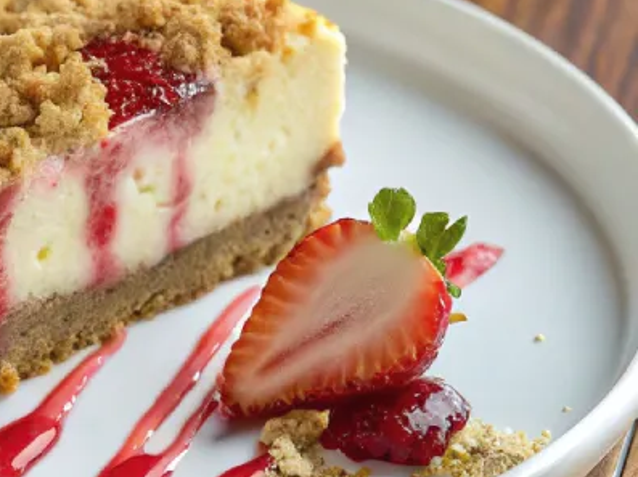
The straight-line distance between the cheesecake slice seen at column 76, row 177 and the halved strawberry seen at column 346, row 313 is 6 centimeters.
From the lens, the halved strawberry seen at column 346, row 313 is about 46 centimeters away.
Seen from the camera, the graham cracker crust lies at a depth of 51 centimeters.
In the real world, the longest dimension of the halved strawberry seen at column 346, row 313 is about 5 centimeters.
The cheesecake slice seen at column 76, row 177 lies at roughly 50 centimeters from the camera.
